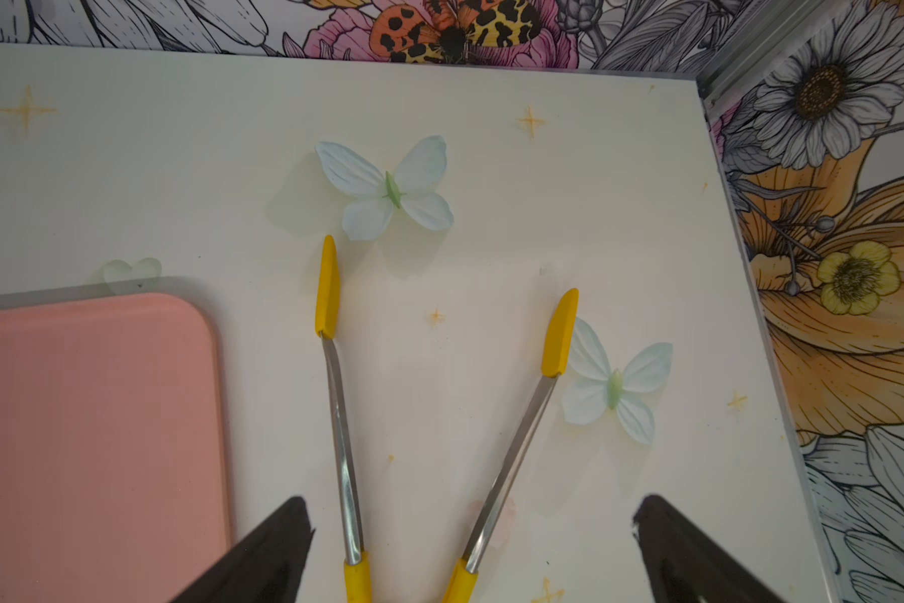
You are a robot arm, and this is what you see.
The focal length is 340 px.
the pink tray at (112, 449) fingertip range = 246 millimeters
